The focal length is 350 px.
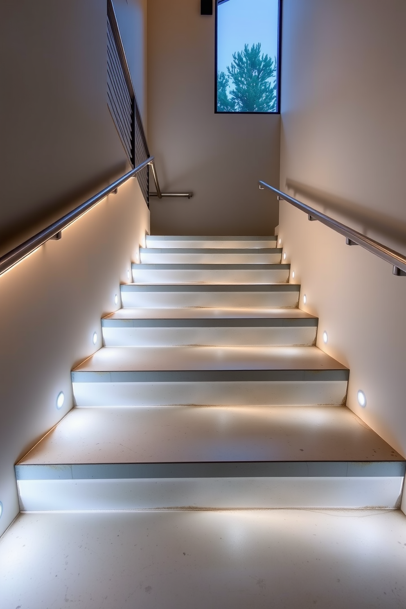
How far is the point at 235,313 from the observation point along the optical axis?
2.75 m

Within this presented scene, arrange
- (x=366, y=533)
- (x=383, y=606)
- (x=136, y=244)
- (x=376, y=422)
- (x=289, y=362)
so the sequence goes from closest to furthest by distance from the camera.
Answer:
(x=383, y=606)
(x=366, y=533)
(x=376, y=422)
(x=289, y=362)
(x=136, y=244)

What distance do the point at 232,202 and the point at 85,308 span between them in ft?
12.1

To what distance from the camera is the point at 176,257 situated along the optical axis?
3.76m

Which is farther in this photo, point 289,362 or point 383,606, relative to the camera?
point 289,362

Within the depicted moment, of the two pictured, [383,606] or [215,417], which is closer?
[383,606]

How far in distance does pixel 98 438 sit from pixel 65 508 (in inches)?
11.5

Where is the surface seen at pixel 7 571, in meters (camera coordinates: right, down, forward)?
(-0.65, 0.88, 1.14)

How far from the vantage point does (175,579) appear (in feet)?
3.72

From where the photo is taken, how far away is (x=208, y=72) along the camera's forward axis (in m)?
5.12

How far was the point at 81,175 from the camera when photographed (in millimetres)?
2053

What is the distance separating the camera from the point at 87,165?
217cm

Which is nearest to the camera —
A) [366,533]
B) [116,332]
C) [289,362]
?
[366,533]

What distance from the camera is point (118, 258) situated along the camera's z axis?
2.97 m

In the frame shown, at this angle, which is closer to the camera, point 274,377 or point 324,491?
point 324,491

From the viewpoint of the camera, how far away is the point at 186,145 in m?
5.18

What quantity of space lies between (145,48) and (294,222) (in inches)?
143

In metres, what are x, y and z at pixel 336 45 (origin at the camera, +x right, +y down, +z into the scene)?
(0.88, -1.71, 2.28)

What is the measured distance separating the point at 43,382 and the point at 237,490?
0.98 m

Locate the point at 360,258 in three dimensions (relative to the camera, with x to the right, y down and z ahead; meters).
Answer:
(0.87, -0.25, 1.91)

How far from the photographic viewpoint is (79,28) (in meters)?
1.98

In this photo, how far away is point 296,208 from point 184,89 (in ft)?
10.1

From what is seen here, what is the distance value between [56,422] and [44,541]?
553mm
